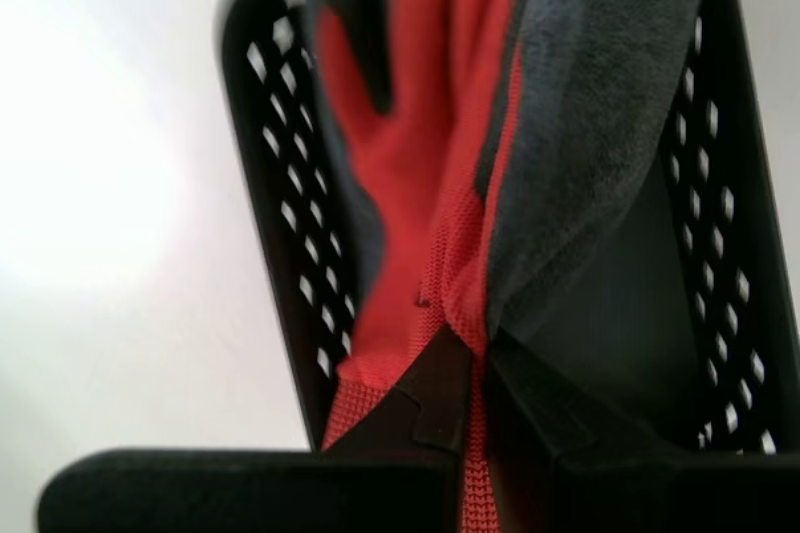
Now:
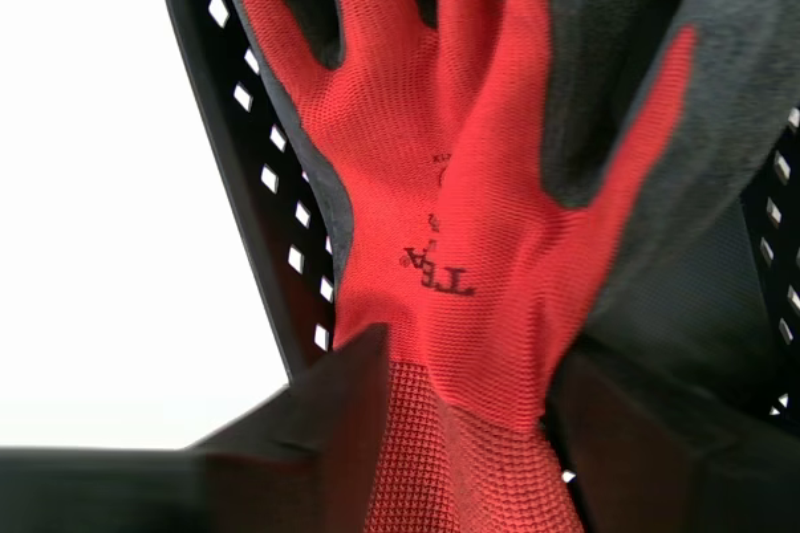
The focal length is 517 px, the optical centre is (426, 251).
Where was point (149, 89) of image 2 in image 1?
[154, 112]
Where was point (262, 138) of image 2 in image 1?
[285, 176]
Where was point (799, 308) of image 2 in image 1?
[724, 352]
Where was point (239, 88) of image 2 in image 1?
[270, 130]
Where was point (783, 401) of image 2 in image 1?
[708, 427]
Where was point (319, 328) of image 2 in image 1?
[324, 350]
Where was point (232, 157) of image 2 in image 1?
[263, 192]
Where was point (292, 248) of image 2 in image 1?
[305, 277]
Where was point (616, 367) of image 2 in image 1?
on the gripper
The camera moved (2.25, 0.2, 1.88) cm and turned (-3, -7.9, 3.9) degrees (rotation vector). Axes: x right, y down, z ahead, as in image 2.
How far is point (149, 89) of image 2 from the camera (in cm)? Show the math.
Same point in image 1: (154, 112)
Lens distortion: small
Corrected for the turn = (154, 112) rotated by (3, 7.9, -3.9) degrees = (227, 108)
Shift in x = 227 − 149 = 78 px
Pixels from centre = 227 − 426 = -199 px
Depth = (focal length × move right − pixels from centre × move ahead) ÷ shift = (517 × 2.25 − (-199) × 1.88) ÷ 78 = (1163.25 − (-374.12)) ÷ 78 = 1537.37 ÷ 78 = 19.7 cm
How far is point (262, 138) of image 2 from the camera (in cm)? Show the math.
Same point in image 1: (285, 176)
Lens distortion: small
Corrected for the turn = (285, 176) rotated by (3, 7.9, -3.9) degrees = (353, 158)
Shift in x = 353 − 262 = 91 px
Pixels from centre = 353 − 426 = -73 px
Depth = (focal length × move right − pixels from centre × move ahead) ÷ shift = (517 × 2.25 − (-73) × 1.88) ÷ 91 = (1163.25 − (-137.24)) ÷ 91 = 1300.49 ÷ 91 = 14.3 cm
